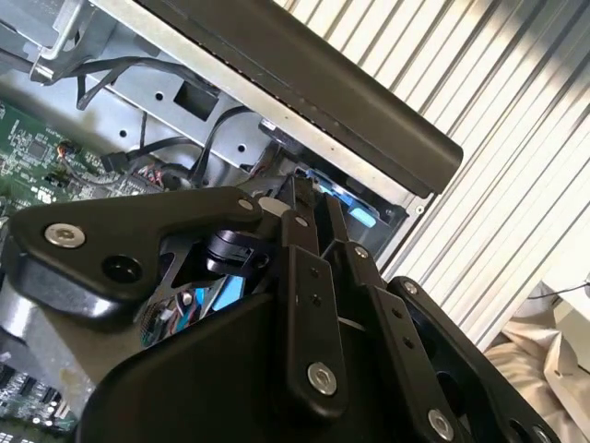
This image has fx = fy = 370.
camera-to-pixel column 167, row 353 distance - 0.063 metres
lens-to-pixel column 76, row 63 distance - 0.193 metres
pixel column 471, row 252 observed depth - 0.409 metres
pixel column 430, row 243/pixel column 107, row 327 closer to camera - pixel column 107, row 327
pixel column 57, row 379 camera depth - 0.061 metres
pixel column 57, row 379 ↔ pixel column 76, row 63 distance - 0.189 metres
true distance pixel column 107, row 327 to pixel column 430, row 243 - 0.382 metres
